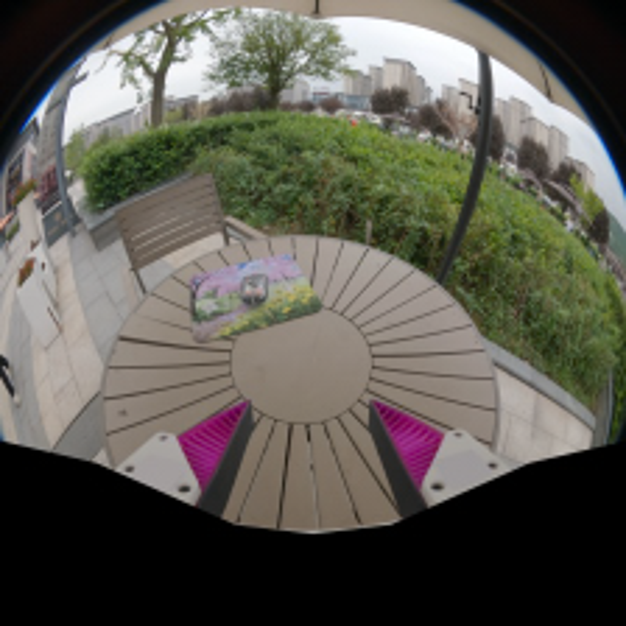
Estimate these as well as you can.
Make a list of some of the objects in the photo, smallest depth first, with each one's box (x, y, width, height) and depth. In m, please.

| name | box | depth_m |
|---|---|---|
| colorful floral placemat | [190, 254, 131, 90] | 0.495 |
| brown slatted chair | [115, 173, 114, 120] | 0.836 |

